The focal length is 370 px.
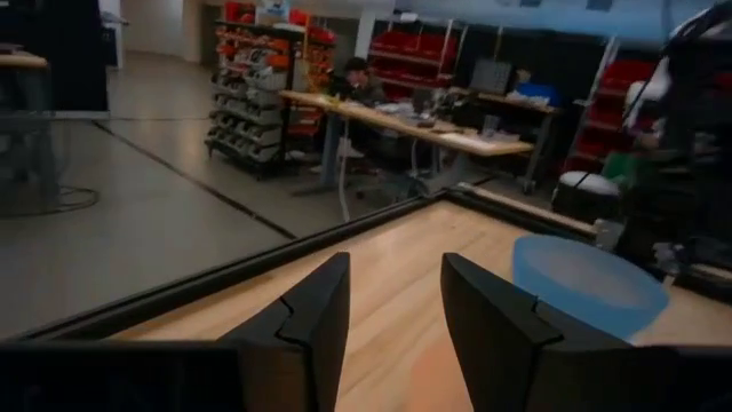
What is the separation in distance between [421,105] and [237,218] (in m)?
1.580

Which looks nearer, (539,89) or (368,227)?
(368,227)

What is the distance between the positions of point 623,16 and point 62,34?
15.619 feet

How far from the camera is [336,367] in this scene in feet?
0.268

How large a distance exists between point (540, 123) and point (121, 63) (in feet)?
17.145

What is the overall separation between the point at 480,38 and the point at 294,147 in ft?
7.852

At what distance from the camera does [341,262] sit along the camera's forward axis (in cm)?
9.8

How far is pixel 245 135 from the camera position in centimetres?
325.6

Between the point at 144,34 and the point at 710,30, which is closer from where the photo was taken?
the point at 710,30

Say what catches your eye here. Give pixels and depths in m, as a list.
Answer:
- blue bowl [589,280]: 0.470 m
- person [357,79]: 2.870 m

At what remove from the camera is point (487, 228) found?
695 millimetres

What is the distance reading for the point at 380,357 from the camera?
1.107 ft

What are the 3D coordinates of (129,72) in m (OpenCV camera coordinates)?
(-3.174, -1.820, 4.873)

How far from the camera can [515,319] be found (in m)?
0.066

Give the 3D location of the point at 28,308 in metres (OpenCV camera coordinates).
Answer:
(-1.273, 0.369, 1.371)

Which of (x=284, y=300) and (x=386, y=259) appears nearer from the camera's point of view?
(x=284, y=300)

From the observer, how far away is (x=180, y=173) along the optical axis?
2914 millimetres

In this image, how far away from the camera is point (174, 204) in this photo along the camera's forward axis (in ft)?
7.881
